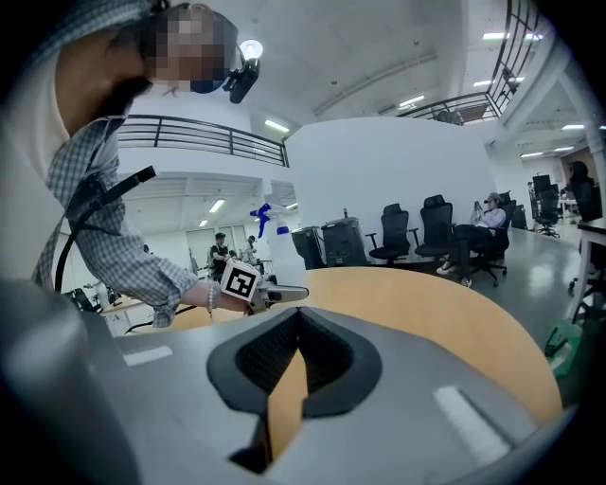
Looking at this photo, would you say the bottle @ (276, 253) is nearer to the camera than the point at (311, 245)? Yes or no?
yes
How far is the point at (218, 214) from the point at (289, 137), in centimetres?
333.8
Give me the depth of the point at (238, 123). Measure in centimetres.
259.0
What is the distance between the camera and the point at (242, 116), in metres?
2.683
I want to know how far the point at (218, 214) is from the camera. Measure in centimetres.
444.0
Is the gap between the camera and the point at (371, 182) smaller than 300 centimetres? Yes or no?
yes
